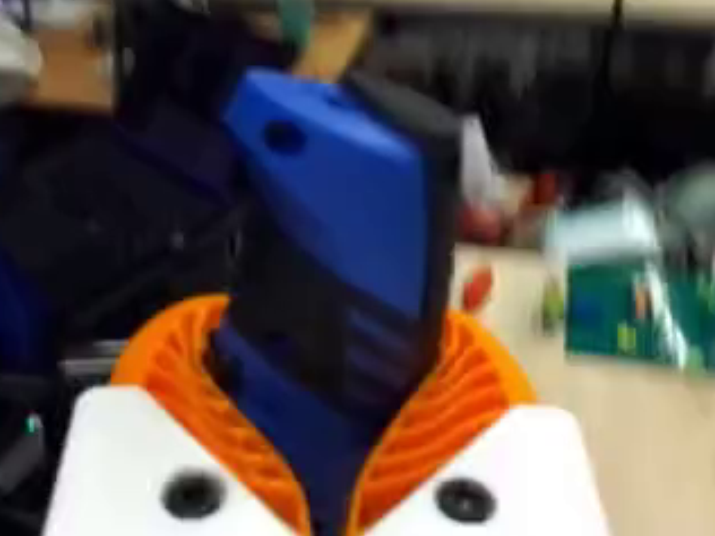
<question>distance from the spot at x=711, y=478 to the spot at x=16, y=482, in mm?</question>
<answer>535 mm</answer>
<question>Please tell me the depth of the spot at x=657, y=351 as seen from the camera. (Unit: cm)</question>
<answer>80.3 cm</answer>
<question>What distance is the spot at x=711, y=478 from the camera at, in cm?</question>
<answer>68.4 cm</answer>
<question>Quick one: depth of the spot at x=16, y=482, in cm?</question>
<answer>41.6 cm</answer>
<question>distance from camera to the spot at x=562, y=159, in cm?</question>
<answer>252.3 cm</answer>
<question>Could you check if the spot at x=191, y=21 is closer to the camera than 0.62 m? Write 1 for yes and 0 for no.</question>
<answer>0</answer>
